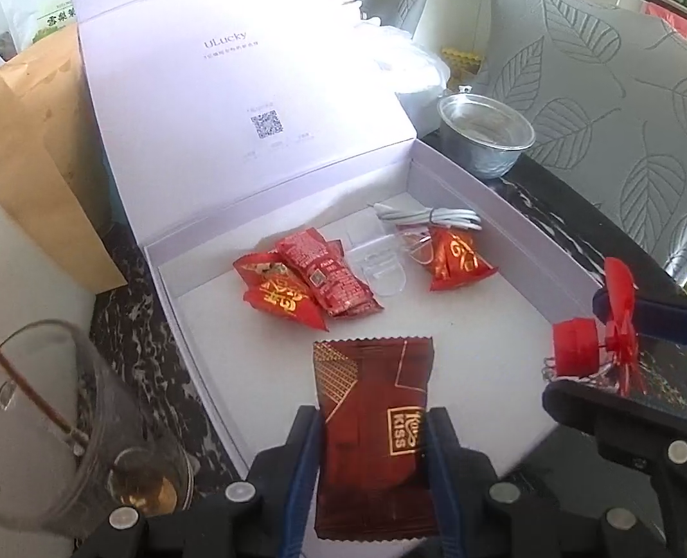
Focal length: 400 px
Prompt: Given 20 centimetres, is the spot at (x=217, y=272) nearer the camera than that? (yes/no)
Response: no

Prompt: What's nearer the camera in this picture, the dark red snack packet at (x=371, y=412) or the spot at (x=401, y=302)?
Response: the dark red snack packet at (x=371, y=412)

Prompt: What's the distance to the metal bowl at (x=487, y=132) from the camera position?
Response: ~38.2 centimetres

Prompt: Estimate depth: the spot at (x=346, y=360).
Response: ~12.8 centimetres

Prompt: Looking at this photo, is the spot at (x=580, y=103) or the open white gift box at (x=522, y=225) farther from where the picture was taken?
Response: the spot at (x=580, y=103)

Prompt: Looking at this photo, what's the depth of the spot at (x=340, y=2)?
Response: ~42.3 centimetres

